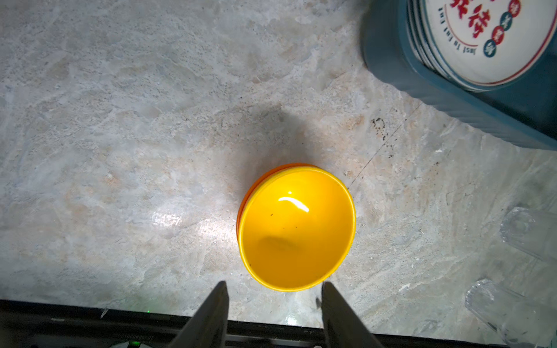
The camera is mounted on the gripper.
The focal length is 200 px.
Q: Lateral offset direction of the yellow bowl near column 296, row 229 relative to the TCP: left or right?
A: right
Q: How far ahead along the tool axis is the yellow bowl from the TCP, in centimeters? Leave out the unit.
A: 11.2
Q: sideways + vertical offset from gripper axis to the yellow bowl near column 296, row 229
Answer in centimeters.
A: right 2.8 and down 5.9
